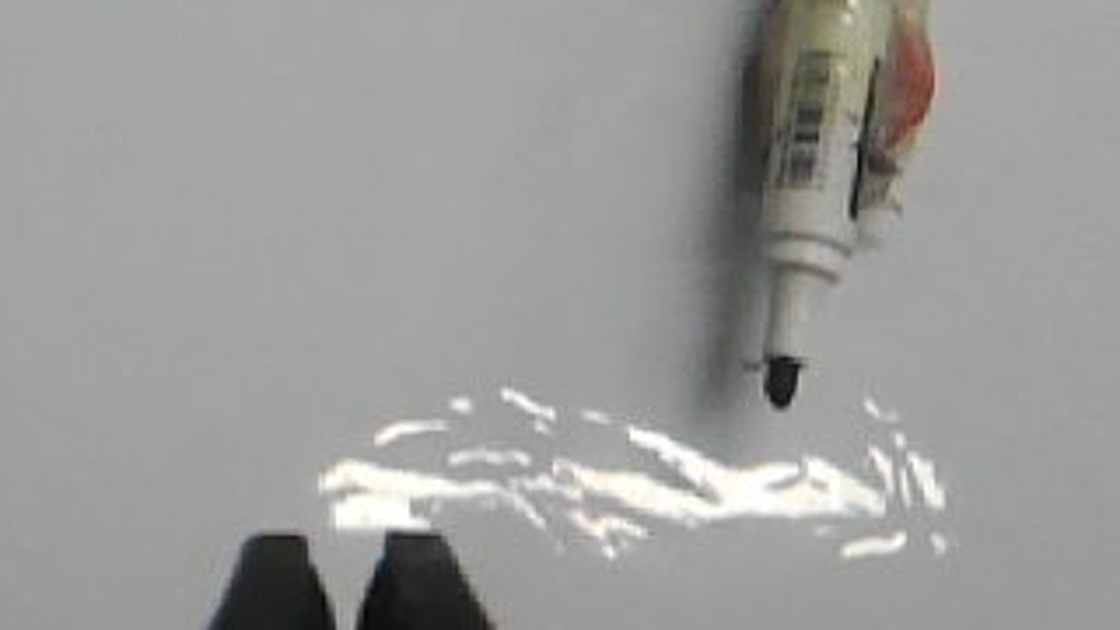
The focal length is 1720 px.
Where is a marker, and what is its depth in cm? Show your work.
Pixel: (848, 47)
Edge pixels: (772, 23), (922, 25)
Span in the image = √((922 − 772)² + (25 − 23)²) = 150 px
Actual span ≈ 2.5 cm
Distance from the camera = focal length × actual span / span in the image = 1720 × 2.5 / 150 = 28.7 cm
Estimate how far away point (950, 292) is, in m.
0.289
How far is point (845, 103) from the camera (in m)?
0.270
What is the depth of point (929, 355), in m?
0.286
